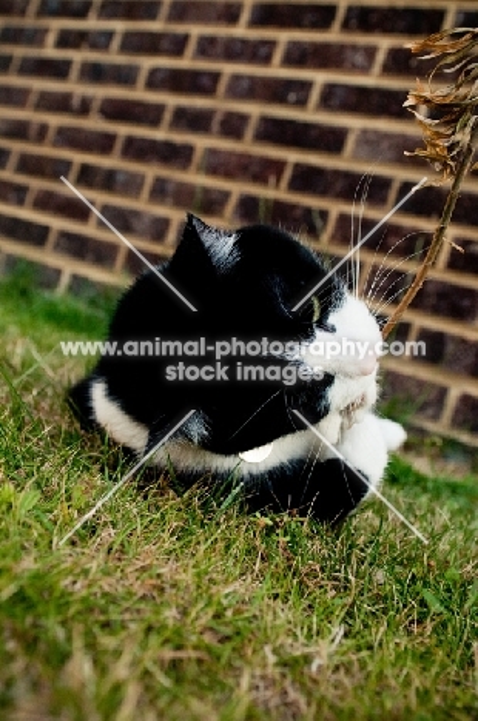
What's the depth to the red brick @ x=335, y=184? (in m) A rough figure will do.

The distance between the lens and the red brick @ x=335, y=184 is 2.2 m.

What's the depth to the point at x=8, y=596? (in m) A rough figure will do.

The distance between the lens and the point at x=8, y=596 is 1.2 m.

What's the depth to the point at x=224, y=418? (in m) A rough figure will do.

The distance between the lens and the point at x=224, y=418 is 1.5 m.

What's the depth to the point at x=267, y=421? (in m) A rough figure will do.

The distance between the lens and the point at x=267, y=421 is 1.5 m.

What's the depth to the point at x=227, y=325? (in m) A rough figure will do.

The distance between the lens and the point at x=227, y=325 is 1.5 m.

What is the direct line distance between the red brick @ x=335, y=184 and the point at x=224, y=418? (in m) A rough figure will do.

Going straight from the red brick @ x=335, y=184 to the point at x=224, y=418 covers 0.9 m.

